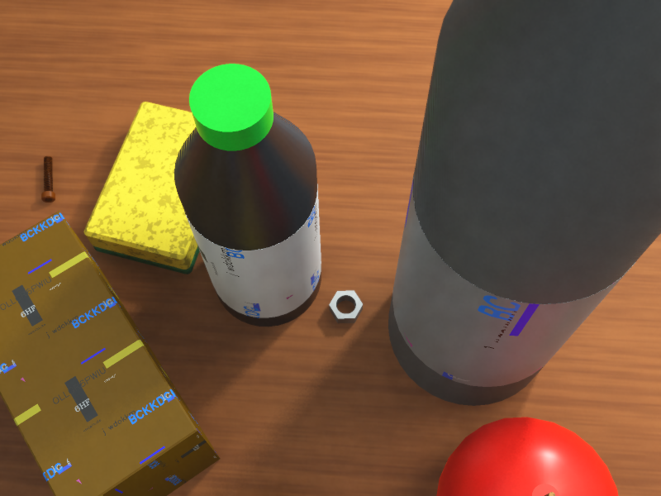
- grip width for the nut at (345, 297): 1.8 centimeters.
- direct distance the nut at (345, 297)–the sponge at (146, 195): 12.5 centimeters.
- the bolt at (48, 181) camera depth: 46.5 centimeters.
- closer to camera (the nut at (345, 297) vs the bottle at (250, 197)): The bottle.
